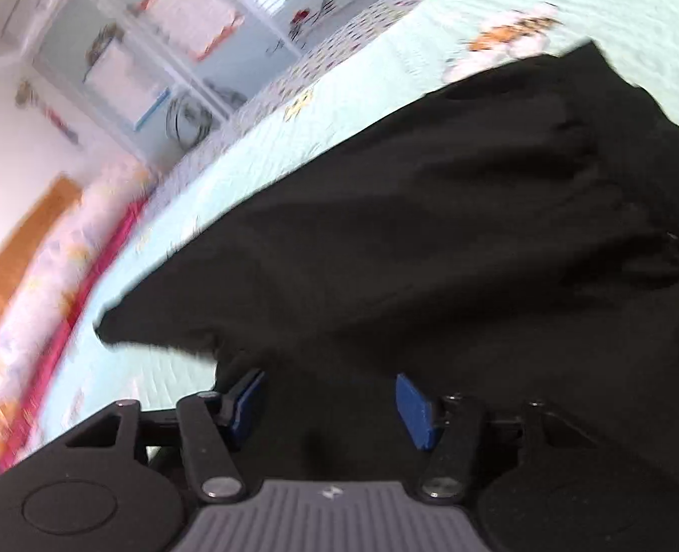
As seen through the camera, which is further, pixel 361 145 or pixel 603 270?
pixel 361 145

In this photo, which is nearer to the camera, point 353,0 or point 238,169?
point 238,169

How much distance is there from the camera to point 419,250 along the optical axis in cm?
18.4

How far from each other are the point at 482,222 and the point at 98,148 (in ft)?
8.810

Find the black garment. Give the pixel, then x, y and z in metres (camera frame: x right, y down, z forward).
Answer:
[433,242], at (0.046, -0.017, 0.180)

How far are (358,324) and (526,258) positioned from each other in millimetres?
78

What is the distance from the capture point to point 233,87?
2.114 metres

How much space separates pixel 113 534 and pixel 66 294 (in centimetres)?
138.5

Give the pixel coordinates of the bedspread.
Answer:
(243,177)

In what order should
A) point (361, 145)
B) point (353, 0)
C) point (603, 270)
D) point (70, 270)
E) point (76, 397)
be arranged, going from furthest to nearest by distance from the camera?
point (353, 0)
point (70, 270)
point (76, 397)
point (361, 145)
point (603, 270)

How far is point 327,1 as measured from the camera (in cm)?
171.8

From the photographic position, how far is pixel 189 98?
7.013ft

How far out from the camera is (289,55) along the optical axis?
1.974 meters

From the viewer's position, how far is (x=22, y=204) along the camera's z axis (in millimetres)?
1454

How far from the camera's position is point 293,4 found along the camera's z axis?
5.681 feet

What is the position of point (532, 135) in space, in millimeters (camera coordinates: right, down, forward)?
(99, -73, 166)

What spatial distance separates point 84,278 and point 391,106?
130.8 cm

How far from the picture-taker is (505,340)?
0.433 ft

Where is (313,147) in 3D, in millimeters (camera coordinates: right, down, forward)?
(-31, -156, 440)
